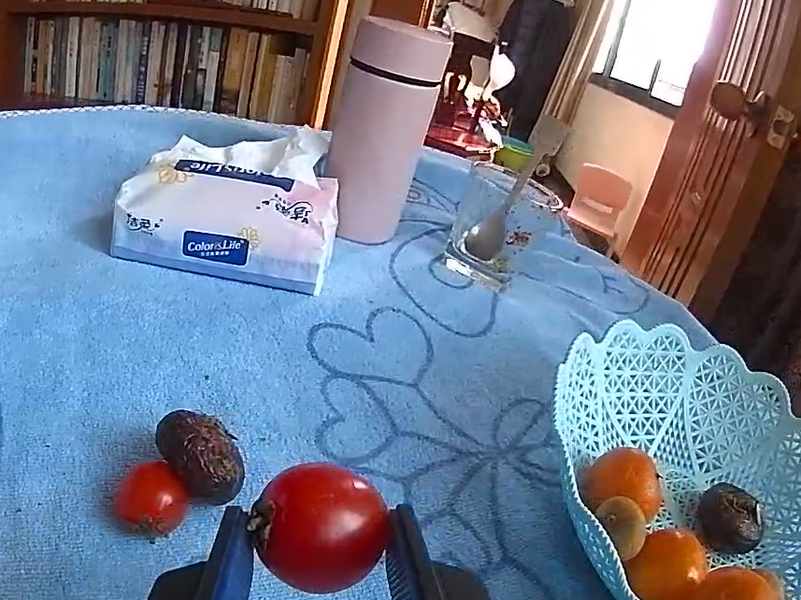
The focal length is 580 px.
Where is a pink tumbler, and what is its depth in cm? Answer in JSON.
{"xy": [382, 129], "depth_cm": 35.3}
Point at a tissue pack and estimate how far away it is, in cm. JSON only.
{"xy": [226, 224], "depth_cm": 30.6}
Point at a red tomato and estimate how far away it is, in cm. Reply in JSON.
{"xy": [321, 528], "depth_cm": 11.1}
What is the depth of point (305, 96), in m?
1.10
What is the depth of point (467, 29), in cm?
403.6
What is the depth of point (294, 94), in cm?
111.4
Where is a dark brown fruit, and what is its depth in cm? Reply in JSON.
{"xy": [200, 456], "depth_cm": 19.0}
